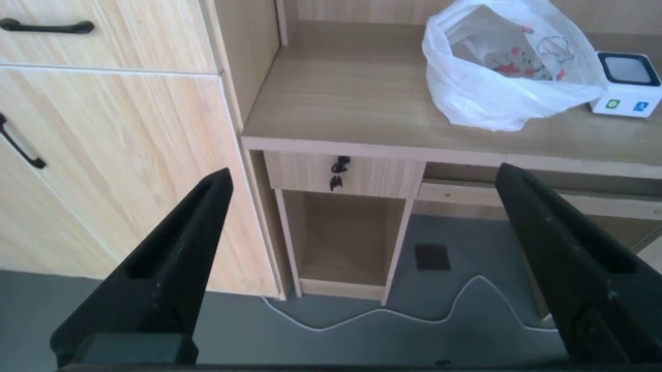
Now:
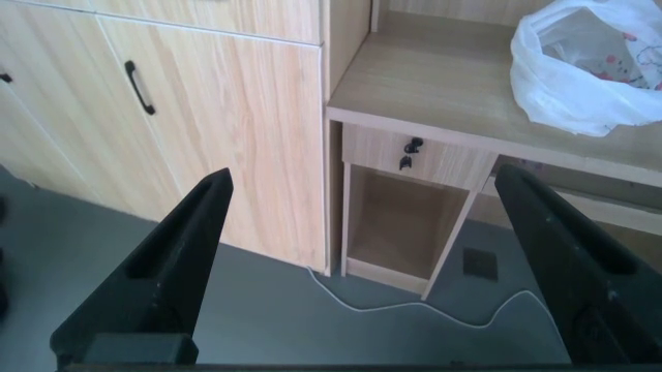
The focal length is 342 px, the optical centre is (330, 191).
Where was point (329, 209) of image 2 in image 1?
[269, 237]
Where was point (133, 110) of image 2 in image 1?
[19, 165]
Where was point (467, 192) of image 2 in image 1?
[403, 200]
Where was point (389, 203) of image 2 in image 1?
[334, 213]
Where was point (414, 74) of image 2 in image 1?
[331, 87]
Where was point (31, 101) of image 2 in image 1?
out of view
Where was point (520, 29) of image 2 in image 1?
[428, 31]
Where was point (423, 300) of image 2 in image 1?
[383, 305]
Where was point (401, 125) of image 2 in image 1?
[324, 146]
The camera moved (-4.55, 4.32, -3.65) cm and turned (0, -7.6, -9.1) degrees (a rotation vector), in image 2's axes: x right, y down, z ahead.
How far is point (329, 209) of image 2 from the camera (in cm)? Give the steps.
In image 1: (269, 237)
Lens distortion: small
With the camera's turn undone = (269, 237) rotated by (0, 7.6, 9.1) degrees = (308, 230)
Shift in x = 308 - 329 = -21 px
Pixels from centre = 308 - 330 = -22 px
Depth = (focal length * move right - pixels from centre * move ahead) / shift = (342 * (-4.55) - (-22) * (-3.65)) / (-21) = (-1556.1 - 80.3) / (-21) = -1636.4 / (-21) = 77.9 cm
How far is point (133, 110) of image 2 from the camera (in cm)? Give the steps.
In image 1: (19, 165)
Lens distortion: small
With the camera's turn undone = (19, 165) rotated by (0, 7.6, 9.1) degrees = (100, 127)
Shift in x = 100 - 133 = -33 px
Pixels from centre = 100 - 330 = -230 px
Depth = (focal length * move right - pixels from centre * move ahead) / shift = (342 * (-4.55) - (-230) * (-3.65)) / (-33) = (-1556.1 - 839.5) / (-33) = -2395.6 / (-33) = 72.6 cm
